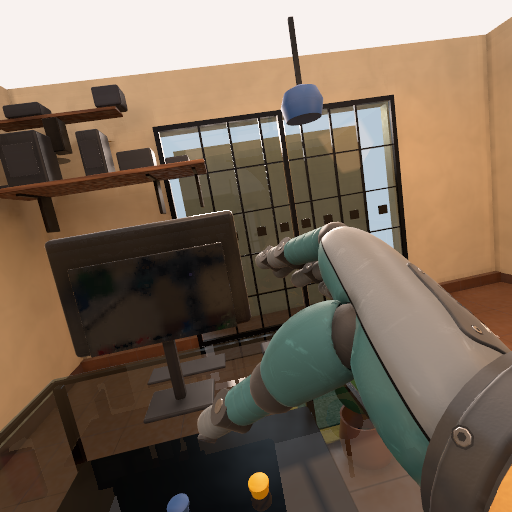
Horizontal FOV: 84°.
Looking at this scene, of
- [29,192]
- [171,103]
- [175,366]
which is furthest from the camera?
[171,103]

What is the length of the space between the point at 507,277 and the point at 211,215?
4.171 meters

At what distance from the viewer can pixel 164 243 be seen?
1013mm

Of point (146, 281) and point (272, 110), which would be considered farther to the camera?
point (272, 110)

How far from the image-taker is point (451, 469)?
0.053 metres

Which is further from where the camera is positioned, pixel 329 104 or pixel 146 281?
pixel 329 104

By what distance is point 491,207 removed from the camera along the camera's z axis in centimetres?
356.1

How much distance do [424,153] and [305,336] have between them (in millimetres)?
4005

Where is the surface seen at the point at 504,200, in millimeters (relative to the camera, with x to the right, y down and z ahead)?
(2991, -668, 3403)

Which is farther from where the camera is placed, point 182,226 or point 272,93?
point 272,93

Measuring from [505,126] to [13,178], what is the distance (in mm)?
4920

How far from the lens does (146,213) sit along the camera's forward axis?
9.934 ft

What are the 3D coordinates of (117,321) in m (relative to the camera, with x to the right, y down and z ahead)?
(-0.499, 0.236, 1.020)

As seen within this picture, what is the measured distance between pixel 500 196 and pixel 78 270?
4422 mm

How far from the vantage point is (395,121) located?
3.131m

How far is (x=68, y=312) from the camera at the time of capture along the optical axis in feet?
3.284

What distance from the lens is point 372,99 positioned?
3.065m

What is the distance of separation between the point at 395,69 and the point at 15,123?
3.786 metres

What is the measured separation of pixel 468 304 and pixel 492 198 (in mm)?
1450

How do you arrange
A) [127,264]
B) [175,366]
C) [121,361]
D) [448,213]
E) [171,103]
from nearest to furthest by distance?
[127,264], [175,366], [171,103], [121,361], [448,213]

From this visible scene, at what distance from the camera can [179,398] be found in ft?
3.612

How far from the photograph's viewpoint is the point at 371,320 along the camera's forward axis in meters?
0.084

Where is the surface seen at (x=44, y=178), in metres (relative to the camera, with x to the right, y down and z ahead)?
(-1.650, -0.605, 2.206)
